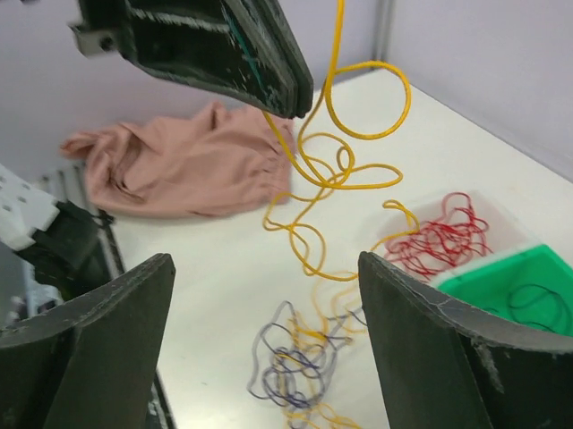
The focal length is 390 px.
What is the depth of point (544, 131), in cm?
66.3
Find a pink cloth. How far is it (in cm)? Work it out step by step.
Location: (201, 165)
Opposite edges: (86, 188), (280, 145)
Size in the image = sqrt((280 - 86)^2 + (188 - 145)^2) = 199 px
Physical size ≈ 34.6 cm
Distance = focal length * physical size / size in the image = 390 * 34.6 / 199 = 67.8 cm
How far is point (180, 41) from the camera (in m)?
0.155
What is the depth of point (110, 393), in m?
0.091
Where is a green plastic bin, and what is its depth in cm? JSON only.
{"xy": [526, 288], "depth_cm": 48.0}
